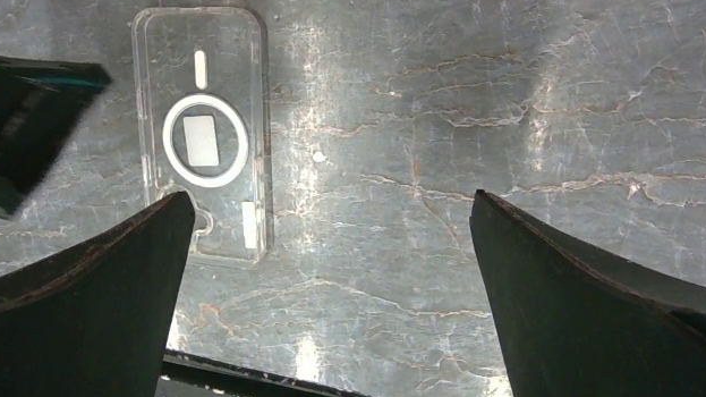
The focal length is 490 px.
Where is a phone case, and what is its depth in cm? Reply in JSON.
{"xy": [201, 134], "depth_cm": 29.0}
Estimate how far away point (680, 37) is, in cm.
21.4
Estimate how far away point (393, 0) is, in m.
0.24
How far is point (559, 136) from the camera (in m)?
0.24
